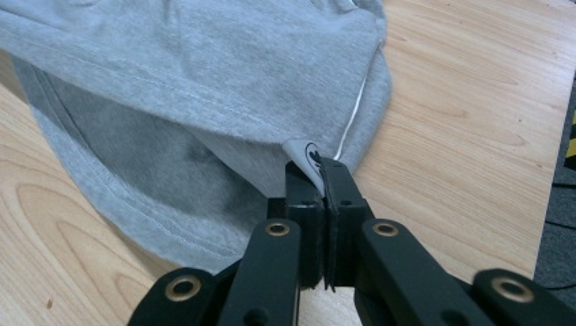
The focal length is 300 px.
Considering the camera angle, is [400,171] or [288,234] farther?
[400,171]

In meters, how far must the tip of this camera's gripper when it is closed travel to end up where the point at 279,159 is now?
0.019

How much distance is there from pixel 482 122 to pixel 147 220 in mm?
239

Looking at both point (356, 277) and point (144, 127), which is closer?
point (356, 277)

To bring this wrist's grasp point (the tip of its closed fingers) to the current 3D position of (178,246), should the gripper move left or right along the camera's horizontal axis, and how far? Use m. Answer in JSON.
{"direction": "left", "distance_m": 0.066}

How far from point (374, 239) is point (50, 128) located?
0.737 feet

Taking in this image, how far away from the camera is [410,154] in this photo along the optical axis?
201 mm

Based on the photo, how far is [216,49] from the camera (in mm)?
221

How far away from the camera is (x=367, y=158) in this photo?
198 millimetres

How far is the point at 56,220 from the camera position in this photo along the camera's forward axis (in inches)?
6.49

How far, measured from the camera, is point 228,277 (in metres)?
0.064

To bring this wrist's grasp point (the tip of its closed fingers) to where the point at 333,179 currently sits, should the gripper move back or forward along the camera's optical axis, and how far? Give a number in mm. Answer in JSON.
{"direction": "back", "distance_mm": 20}

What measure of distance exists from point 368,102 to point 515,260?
5.10 inches

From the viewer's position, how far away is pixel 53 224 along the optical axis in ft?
0.536

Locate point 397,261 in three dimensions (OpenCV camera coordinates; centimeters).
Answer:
(2.2, 2.0, 6.0)

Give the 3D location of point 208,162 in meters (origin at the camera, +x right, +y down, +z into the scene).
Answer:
(-0.047, 0.000, 0.175)

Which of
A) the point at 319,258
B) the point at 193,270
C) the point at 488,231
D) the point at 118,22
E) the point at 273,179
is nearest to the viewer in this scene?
the point at 193,270

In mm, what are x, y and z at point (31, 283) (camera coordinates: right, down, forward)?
(-128, 61, 147)

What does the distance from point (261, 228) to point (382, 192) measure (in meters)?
0.130

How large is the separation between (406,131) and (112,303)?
206 mm

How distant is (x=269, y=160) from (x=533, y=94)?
24.0cm

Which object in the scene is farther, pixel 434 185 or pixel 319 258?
pixel 434 185

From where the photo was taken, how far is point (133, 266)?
153mm

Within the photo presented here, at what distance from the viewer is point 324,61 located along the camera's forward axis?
0.728 ft

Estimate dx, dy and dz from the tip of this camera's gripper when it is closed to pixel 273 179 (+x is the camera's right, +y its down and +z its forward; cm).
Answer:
(-1.5, 0.2, 2.6)

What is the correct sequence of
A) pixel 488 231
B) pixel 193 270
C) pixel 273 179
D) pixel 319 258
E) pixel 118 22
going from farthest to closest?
pixel 118 22, pixel 488 231, pixel 273 179, pixel 319 258, pixel 193 270

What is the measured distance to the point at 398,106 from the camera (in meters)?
0.225
